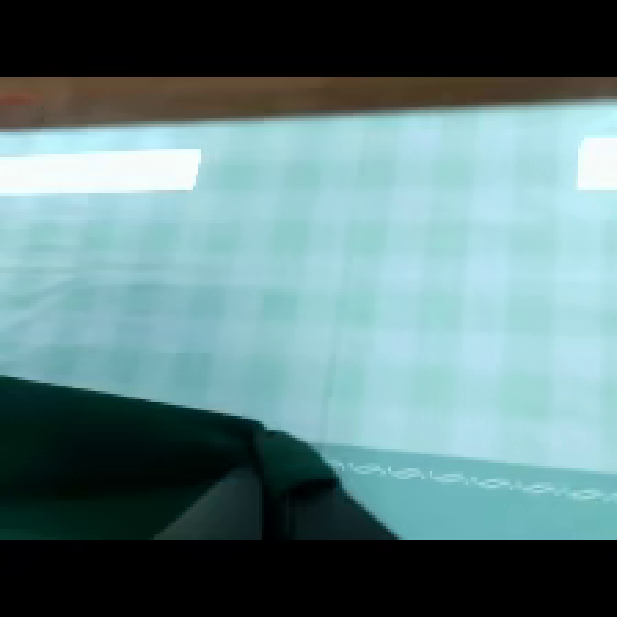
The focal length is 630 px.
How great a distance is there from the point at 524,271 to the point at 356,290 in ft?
0.512

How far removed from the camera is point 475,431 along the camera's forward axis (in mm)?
547

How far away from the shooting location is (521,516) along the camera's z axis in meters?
0.514

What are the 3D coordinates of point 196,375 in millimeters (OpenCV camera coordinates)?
(-72, 34, 641)

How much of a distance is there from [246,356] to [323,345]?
0.079 meters

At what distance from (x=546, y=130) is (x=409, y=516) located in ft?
1.317

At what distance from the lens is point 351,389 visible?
0.591m

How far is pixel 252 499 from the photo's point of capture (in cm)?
15.2

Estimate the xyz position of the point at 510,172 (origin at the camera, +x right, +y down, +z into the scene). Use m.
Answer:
(0.240, -0.169, 0.624)

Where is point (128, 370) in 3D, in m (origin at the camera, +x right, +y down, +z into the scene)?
(-0.147, 0.029, 0.665)

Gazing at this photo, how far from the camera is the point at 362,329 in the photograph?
61.0cm

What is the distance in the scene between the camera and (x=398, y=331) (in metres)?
0.599

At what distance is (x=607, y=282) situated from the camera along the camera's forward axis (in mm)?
563

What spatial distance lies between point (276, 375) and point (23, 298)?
1.074 feet

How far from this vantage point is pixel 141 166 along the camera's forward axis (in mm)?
753

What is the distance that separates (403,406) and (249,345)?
165mm

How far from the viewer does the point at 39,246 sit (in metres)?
0.755

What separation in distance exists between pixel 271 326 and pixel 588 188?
327 millimetres
